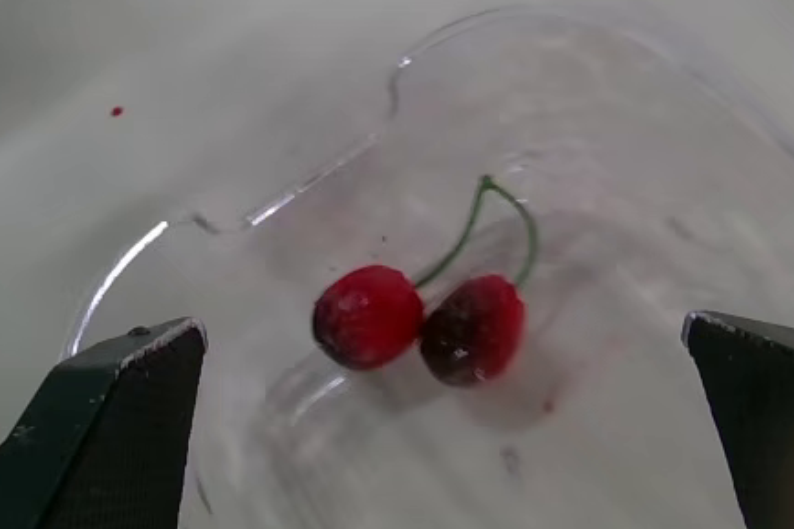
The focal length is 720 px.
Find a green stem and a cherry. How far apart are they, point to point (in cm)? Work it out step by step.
Green stem: pixel (485, 183), depth ~ 22.3 cm
Cherry: pixel (368, 317), depth ~ 18.9 cm
Offset across the image ~ 5.3 cm
Depth offset = 22.3 - 18.9 = 3.4 cm
Total distance = sqrt(offset across the image**2 + depth offset**2) = sqrt(5.3**2 + 3.4**2) = 6.3 cm
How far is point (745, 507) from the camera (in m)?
0.084
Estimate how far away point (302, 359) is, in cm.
21.4
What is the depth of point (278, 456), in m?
0.205
